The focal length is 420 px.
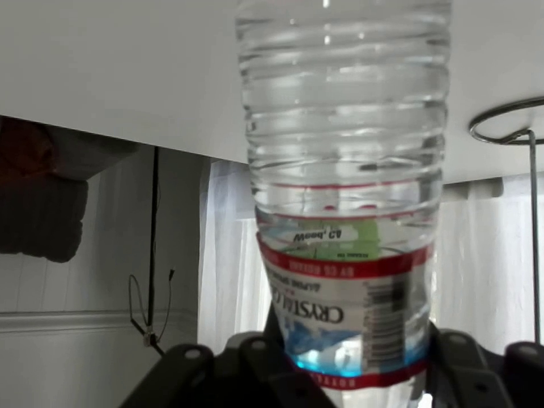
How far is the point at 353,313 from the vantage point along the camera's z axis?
0.112 meters

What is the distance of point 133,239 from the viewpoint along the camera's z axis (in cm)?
166.4

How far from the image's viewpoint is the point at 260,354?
0.105 metres

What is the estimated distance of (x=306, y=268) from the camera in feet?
0.376

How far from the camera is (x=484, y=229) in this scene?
2.274ft

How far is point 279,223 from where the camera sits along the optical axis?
0.387 ft

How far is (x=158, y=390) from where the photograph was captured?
0.269ft

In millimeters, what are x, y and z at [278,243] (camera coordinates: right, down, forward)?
(2, 11, 118)

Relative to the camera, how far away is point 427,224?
0.378 ft

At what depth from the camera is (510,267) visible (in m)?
0.665
